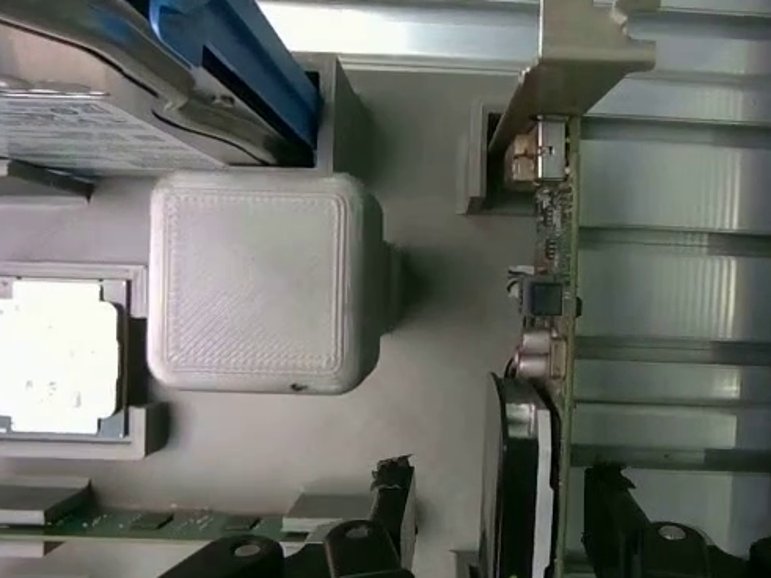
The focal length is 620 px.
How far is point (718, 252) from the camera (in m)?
0.224
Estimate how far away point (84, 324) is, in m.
0.200
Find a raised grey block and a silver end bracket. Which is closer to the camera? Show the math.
Raised grey block: pixel (266, 283), depth ≈ 7.7 cm
Silver end bracket: pixel (586, 49), depth ≈ 9.8 cm
Depths: 7.7 < 9.8
Answer: raised grey block
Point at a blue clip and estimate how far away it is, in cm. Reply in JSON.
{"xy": [203, 25], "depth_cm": 10.0}
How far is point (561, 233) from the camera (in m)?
0.144
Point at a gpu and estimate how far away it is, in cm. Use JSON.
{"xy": [540, 283], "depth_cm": 14.8}
